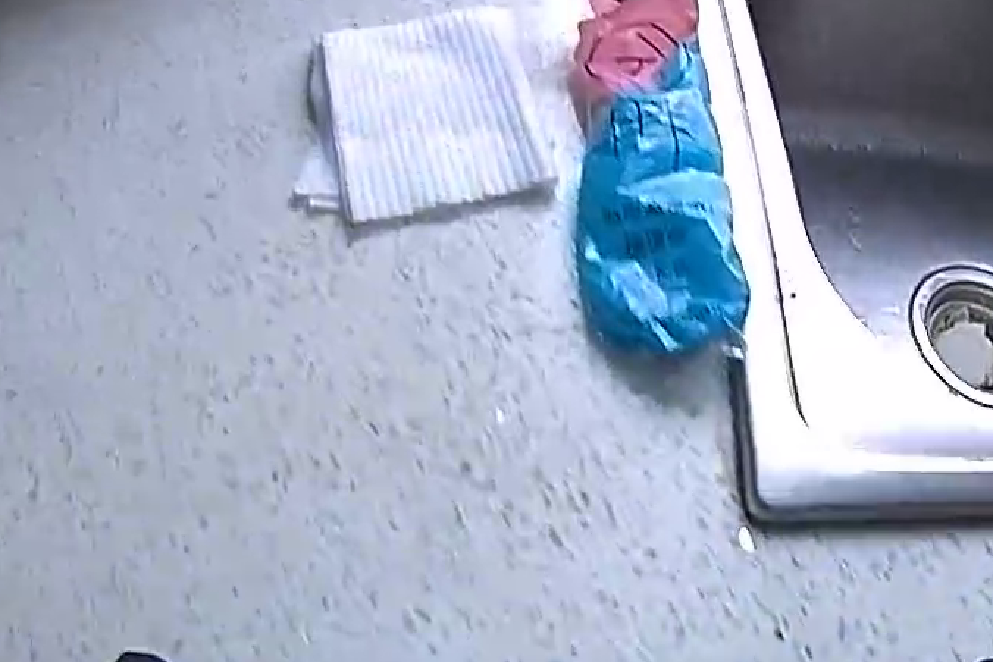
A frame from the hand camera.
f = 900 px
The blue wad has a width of 48 millimeters.
